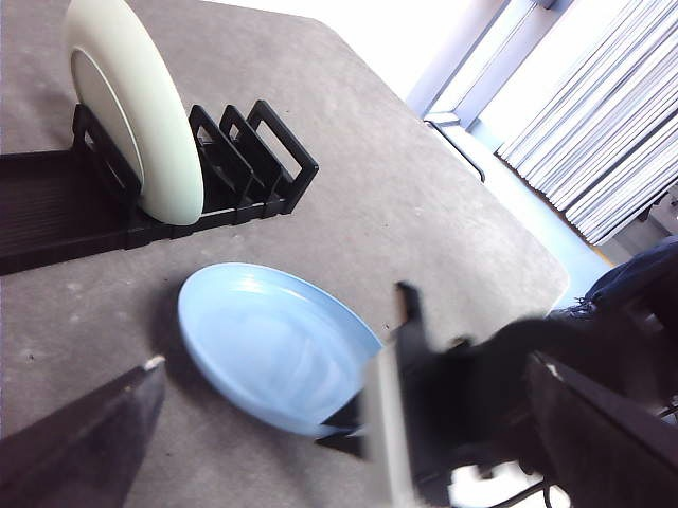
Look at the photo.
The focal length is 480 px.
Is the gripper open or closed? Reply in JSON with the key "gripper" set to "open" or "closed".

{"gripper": "open"}

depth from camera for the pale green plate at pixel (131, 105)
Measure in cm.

33.7 centimetres

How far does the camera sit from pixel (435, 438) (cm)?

25.3 centimetres

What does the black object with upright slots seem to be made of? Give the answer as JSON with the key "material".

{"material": "plastic"}

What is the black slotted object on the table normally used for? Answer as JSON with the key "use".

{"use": "holding dishes upright"}

